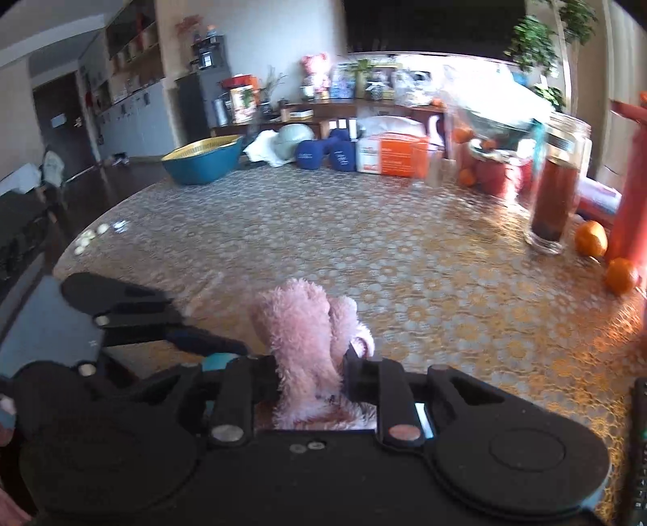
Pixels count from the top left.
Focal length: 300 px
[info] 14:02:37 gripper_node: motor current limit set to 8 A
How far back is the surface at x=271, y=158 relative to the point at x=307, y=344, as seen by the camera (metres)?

Around 0.536 m

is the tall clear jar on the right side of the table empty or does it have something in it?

it has a dark brown liquid in it.

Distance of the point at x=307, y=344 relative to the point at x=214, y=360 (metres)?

Around 0.098 m

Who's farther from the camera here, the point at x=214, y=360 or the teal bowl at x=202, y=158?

The teal bowl

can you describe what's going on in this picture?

a black gripper is holding a fuzzy pink plush thing over a round table with a patterned cover, with oranges, dumbbells, a bowl and other household stuff around it.

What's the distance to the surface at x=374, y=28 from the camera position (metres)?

Around 1.421 m

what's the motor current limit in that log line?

8 A

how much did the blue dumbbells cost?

can't tell from the photo

